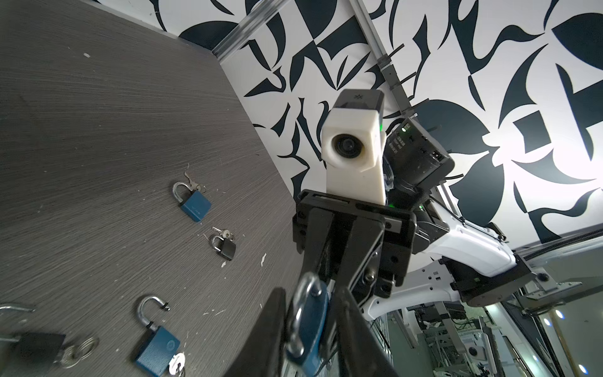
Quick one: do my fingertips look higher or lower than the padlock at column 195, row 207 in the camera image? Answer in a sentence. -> The fingertips are lower in the camera image.
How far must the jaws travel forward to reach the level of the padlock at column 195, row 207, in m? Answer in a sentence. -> The padlock at column 195, row 207 lies ahead of the gripper tips, along the gripper axis, by 0.252 meters.
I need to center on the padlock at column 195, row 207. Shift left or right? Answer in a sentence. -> From the hand's current position, the padlock at column 195, row 207 is to the left.
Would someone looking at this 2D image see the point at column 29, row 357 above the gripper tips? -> No.
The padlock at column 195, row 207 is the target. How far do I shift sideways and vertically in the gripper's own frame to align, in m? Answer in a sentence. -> To line the gripper up with the padlock at column 195, row 207 in its own frame, it should move 0.195 meters to the left and 0.118 meters down.
